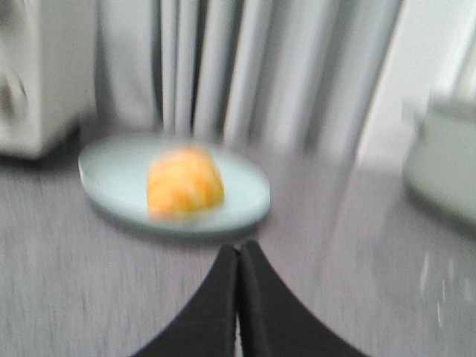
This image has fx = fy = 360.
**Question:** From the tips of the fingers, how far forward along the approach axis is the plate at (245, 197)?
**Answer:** ~30.1 centimeters

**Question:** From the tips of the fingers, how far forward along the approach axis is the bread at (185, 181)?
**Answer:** ~24.0 centimeters

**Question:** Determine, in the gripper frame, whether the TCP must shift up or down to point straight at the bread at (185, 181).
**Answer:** Down

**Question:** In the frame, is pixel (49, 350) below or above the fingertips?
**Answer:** Below

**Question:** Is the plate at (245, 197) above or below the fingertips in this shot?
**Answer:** Above

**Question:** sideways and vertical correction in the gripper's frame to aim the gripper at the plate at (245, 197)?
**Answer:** Right 1.0 centimeters, down 11.3 centimeters

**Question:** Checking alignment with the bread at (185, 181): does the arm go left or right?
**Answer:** Left

